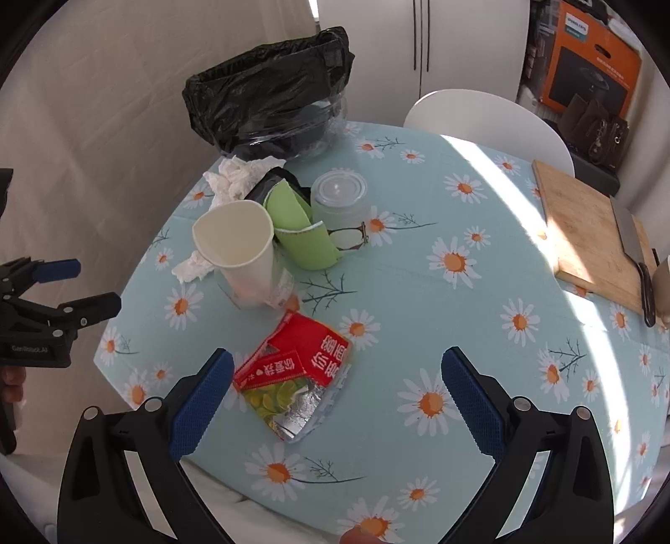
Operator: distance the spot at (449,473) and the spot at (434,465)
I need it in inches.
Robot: 0.7
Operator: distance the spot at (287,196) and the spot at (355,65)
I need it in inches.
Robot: 50.2
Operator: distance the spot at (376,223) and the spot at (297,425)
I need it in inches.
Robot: 9.4
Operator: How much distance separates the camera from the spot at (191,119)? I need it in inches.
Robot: 12.1
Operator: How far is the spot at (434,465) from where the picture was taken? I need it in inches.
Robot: 6.8
